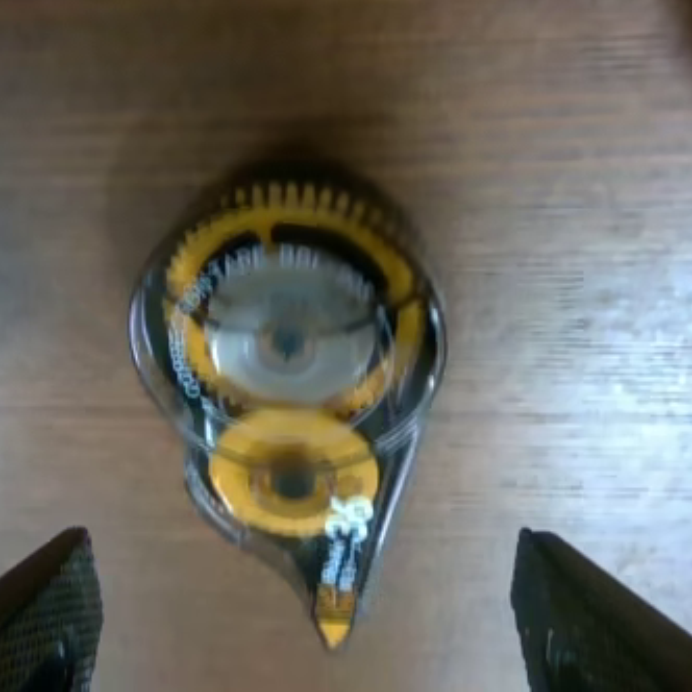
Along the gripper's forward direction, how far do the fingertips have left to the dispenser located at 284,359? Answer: ~1.9 centimetres
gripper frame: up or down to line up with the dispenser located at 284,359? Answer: up
